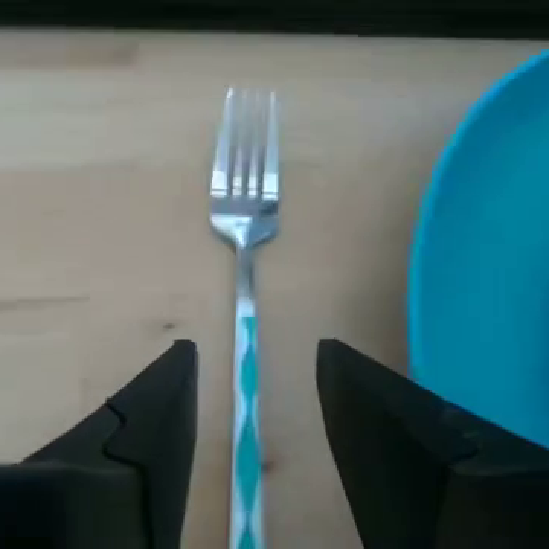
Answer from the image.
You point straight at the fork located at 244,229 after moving 0.0 cm to the left and 1.4 cm up.
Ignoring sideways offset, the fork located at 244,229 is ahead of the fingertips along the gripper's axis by 6.8 cm.
